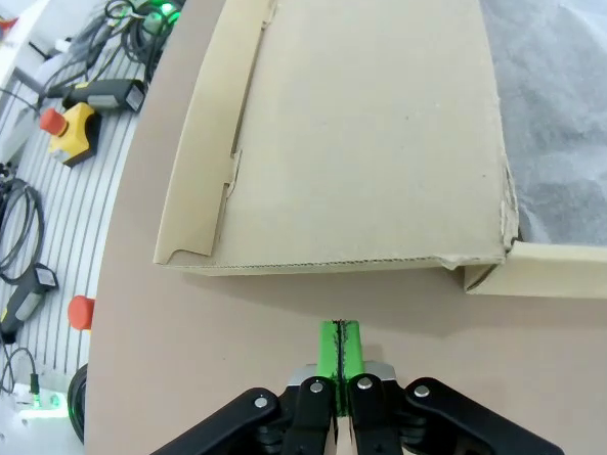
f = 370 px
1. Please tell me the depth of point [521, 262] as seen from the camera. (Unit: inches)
Its depth is about 4.3 in.
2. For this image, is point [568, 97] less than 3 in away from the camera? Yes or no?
No.
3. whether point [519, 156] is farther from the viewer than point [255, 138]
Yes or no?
No.
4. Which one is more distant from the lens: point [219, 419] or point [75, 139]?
I'd go with point [75, 139].
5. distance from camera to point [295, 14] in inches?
Around 11.9 in.
